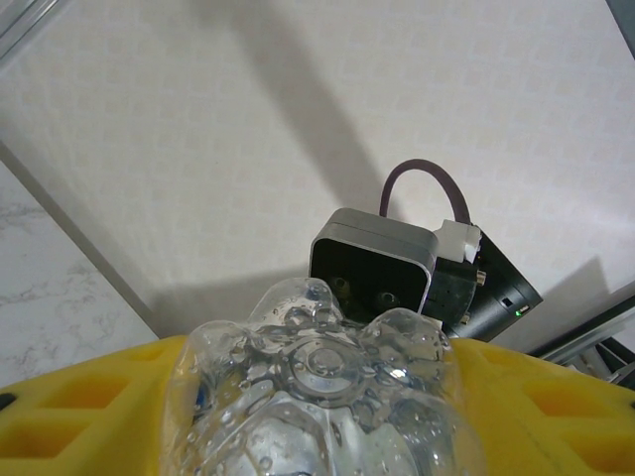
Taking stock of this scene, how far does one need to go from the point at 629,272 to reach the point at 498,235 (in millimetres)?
253

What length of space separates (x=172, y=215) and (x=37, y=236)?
0.690 feet

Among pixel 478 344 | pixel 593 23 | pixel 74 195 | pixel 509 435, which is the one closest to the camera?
pixel 509 435

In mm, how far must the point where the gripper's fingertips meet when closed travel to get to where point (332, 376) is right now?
21

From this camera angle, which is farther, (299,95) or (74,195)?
(74,195)

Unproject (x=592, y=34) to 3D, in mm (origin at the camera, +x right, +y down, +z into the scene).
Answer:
(435, -318, 605)

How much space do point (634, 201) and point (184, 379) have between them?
2.729ft

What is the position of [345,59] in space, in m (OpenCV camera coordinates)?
(0.048, -0.290, 0.633)

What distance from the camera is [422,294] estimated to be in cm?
14.0

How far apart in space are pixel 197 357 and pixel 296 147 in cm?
62.0

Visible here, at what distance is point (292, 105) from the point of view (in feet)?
2.15

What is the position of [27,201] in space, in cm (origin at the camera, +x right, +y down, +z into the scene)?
(-48.2, -5.8, 64.1)

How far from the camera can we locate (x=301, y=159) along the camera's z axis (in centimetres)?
67.8

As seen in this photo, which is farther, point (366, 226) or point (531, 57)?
point (531, 57)

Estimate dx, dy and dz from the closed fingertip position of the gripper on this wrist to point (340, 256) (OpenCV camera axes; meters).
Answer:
(0.008, -0.022, 0.047)

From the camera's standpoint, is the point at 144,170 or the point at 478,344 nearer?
the point at 478,344

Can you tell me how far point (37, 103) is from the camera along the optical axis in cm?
68.0

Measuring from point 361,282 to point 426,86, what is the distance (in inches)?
22.87

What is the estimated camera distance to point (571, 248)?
693 mm

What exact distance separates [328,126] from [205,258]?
1.093ft

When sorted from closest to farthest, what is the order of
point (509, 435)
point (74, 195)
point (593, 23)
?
1. point (509, 435)
2. point (593, 23)
3. point (74, 195)

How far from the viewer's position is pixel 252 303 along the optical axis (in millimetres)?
753

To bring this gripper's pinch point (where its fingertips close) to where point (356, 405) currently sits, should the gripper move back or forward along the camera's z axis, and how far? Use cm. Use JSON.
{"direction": "back", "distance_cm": 2.5}

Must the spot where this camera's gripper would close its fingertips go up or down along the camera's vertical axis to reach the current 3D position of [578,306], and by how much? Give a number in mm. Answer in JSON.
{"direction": "down", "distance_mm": 103}

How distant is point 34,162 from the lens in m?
0.71

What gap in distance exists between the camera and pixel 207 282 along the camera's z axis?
74.7 centimetres

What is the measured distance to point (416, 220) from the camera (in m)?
0.70
